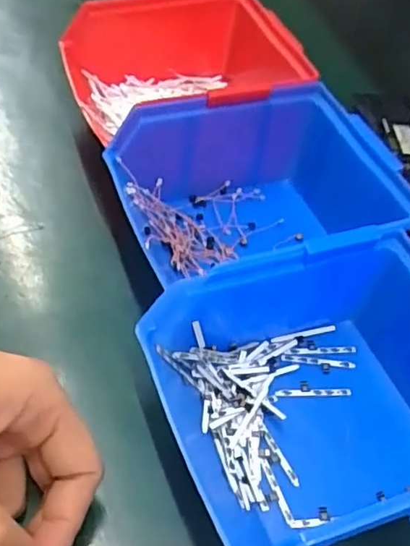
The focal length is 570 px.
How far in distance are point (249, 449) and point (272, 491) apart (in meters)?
0.022

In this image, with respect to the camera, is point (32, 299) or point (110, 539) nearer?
point (110, 539)

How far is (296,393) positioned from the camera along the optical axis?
0.958 feet

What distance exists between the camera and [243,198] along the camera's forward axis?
388 millimetres

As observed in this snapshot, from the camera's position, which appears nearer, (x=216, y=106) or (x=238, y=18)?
(x=216, y=106)

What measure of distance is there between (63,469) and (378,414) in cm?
16.4

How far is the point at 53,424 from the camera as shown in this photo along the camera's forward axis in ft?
0.676

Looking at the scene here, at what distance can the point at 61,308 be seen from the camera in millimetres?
313

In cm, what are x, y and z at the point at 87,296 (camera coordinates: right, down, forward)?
(-6.7, 1.5, 31.9)

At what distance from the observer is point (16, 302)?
31.3 cm

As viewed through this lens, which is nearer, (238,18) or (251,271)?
(251,271)

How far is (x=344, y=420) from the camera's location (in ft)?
0.937

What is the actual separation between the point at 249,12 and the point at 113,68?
10.2cm

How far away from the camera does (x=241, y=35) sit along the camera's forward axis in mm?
449

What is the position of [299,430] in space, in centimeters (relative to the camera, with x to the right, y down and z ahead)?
(4.7, 8.0, 27.9)

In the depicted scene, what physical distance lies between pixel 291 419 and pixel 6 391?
0.146 meters

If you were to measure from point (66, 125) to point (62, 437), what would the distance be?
0.905 ft

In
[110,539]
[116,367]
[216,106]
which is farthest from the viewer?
[216,106]

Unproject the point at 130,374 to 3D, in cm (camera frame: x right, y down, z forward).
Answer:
(-3.9, 5.4, 28.9)

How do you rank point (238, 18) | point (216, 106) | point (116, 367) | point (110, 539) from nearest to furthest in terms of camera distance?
point (110, 539)
point (116, 367)
point (216, 106)
point (238, 18)

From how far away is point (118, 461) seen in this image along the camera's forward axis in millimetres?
267

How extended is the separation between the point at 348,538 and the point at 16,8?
0.502m

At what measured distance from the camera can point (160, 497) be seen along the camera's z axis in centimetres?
25.5
